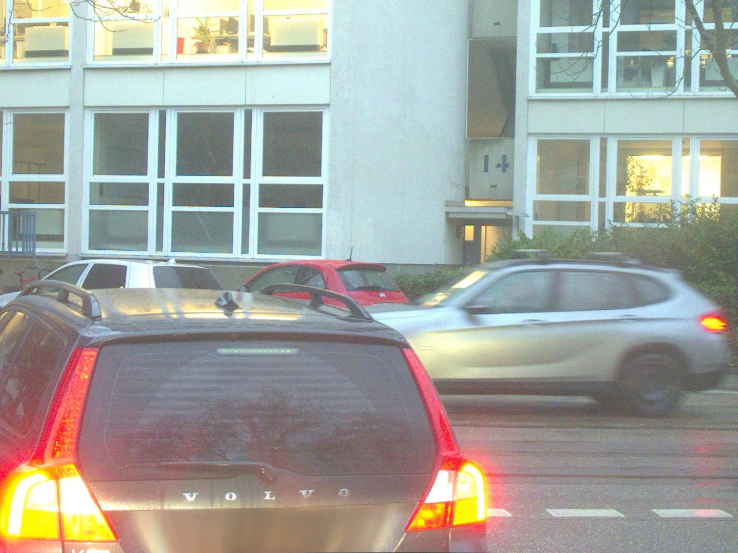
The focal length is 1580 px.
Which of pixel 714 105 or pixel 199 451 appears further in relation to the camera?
pixel 714 105

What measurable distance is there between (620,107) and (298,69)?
8424 mm

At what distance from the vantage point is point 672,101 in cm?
3416

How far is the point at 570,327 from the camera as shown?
15.2m

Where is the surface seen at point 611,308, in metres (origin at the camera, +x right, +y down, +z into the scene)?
(2.38, 0.31, 15.52)

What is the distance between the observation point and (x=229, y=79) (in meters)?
30.1

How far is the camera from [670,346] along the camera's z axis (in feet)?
50.3

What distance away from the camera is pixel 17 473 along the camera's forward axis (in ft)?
16.0

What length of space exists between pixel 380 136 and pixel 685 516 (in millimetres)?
21068

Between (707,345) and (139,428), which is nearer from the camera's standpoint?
(139,428)

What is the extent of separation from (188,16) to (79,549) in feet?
86.5

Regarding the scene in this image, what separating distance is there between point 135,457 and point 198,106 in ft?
85.0

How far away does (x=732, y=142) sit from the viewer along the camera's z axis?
37.1 m

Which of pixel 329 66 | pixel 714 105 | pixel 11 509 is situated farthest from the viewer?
pixel 714 105

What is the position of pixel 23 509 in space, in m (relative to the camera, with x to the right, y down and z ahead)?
(-1.07, 0.72, 4.89)

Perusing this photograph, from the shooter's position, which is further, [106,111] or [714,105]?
[714,105]

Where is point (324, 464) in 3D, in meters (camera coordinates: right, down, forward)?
(-0.14, 0.60, 5.05)

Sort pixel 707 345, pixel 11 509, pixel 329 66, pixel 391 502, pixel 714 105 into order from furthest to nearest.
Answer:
1. pixel 714 105
2. pixel 329 66
3. pixel 707 345
4. pixel 391 502
5. pixel 11 509

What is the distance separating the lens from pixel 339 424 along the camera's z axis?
515 cm

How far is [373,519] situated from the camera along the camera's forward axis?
511 cm

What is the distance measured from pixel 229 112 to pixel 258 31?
164 centimetres

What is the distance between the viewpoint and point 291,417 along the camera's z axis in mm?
5122

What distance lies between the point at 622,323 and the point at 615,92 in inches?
795
